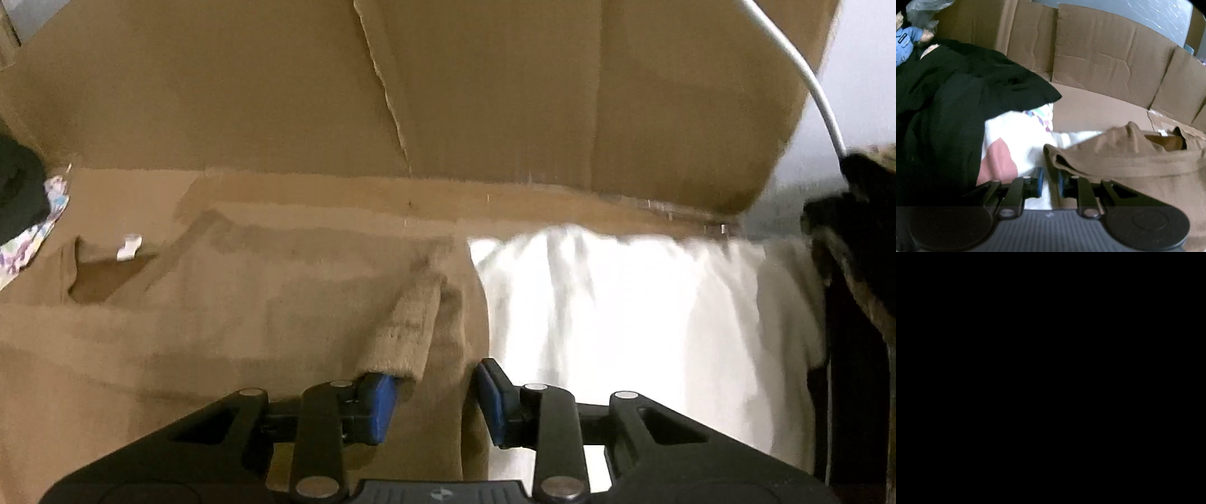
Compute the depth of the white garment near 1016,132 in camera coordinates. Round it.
0.17 metres
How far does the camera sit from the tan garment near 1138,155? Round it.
0.20 metres
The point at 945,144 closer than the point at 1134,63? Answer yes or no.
yes
